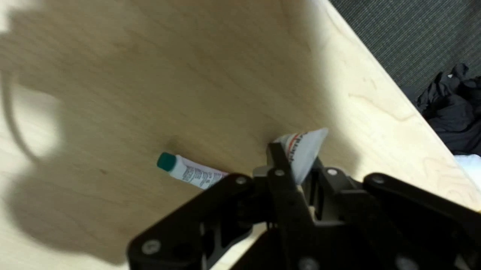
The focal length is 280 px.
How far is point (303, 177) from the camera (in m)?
0.141
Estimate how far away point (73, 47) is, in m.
0.156
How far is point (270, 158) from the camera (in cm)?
15.3
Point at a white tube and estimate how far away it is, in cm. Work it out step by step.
Pixel: (184, 170)
Edge pixels: (187, 182), (194, 162)
Size in the image = √((194 - 187)² + (182 - 162)²) = 21 px
Real size ≈ 1.5 cm
Distance from the camera = focal length · real size / size in the image = 280 · 1.5 / 21 = 20.0 cm
